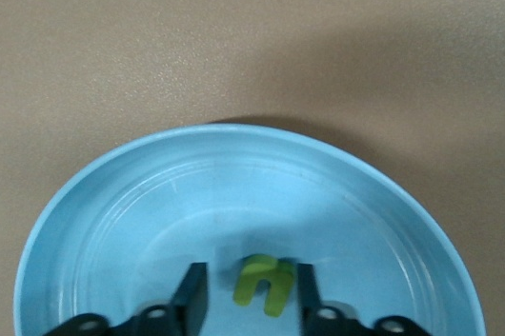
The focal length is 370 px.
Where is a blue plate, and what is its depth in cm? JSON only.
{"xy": [218, 194], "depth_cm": 16.3}
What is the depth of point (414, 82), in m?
0.15
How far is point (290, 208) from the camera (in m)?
0.16
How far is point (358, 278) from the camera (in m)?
0.16
